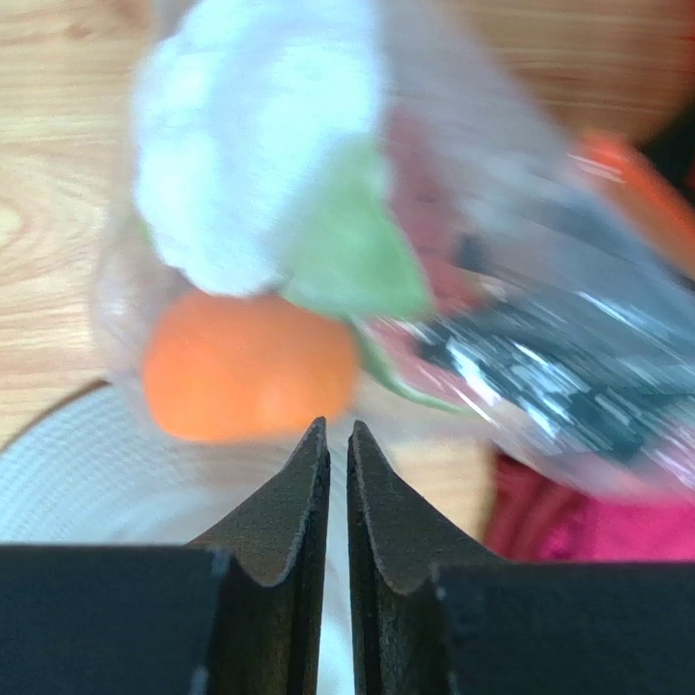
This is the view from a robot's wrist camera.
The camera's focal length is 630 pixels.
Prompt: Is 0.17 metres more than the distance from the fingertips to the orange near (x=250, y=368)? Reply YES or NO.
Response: YES

